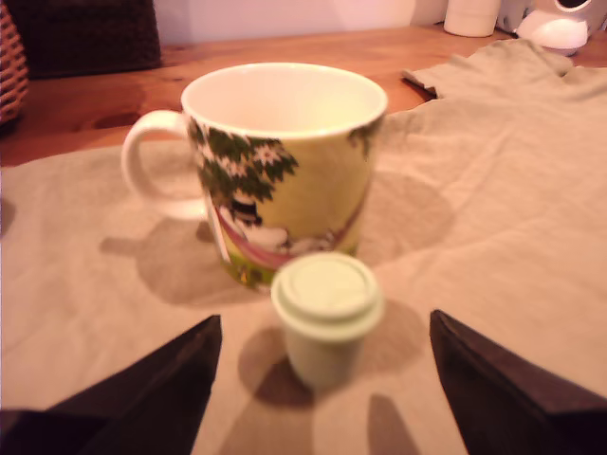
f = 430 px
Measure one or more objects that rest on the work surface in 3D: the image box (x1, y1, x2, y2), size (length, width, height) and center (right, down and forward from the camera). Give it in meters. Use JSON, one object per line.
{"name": "small white lidded cup", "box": [271, 252, 384, 390], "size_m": [0.032, 0.031, 0.045], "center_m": [0.007, 0.037, 0.148]}

